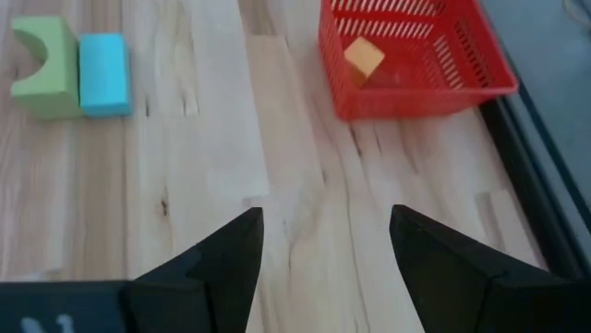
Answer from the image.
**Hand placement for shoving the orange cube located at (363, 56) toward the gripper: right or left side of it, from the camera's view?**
Right.

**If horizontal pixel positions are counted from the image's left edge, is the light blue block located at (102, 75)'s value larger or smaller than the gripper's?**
Smaller.

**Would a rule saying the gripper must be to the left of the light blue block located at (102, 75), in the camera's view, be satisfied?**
No.

